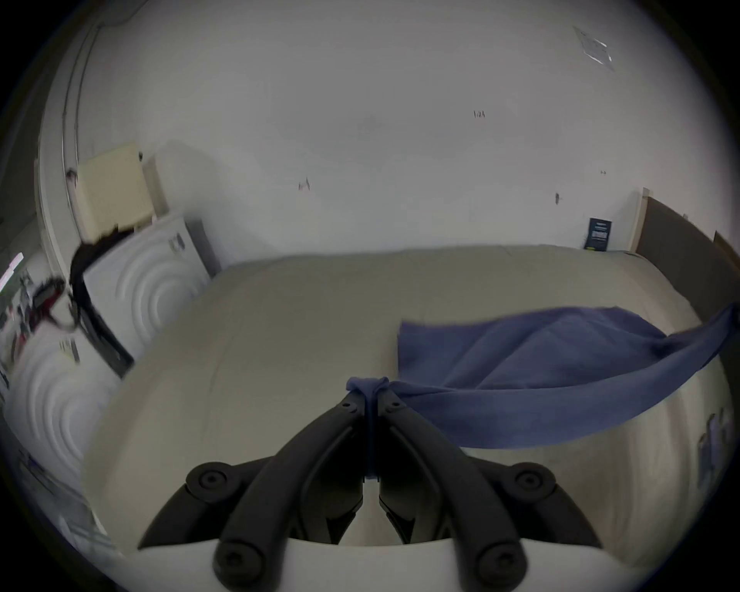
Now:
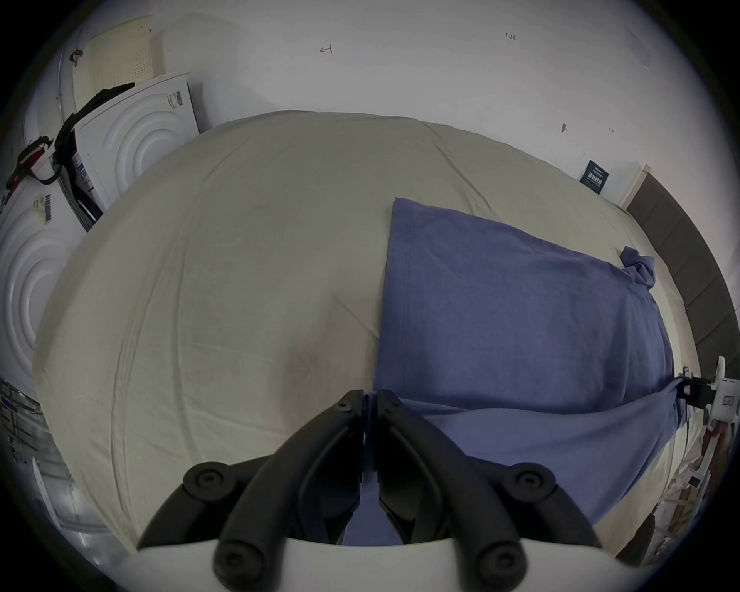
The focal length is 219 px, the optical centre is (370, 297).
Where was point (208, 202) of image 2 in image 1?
[216, 399]
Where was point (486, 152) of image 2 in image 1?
[472, 280]
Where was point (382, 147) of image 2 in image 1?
[360, 321]
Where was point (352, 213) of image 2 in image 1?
hidden
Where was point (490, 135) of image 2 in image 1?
[480, 231]
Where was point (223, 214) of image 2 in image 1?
[230, 421]
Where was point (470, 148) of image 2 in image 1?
[455, 283]
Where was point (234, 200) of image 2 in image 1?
[236, 406]
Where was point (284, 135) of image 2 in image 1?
[274, 298]
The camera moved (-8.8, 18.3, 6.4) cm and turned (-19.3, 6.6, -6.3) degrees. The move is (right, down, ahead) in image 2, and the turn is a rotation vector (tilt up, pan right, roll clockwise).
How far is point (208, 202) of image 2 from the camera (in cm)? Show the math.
In image 1: (216, 399)
Lens distortion: too large to triangulate
Depth by eye ~ 24.1 cm
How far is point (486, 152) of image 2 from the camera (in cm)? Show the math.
In image 1: (472, 280)
Lens distortion: too large to triangulate
Depth by eye ~ 42.7 cm
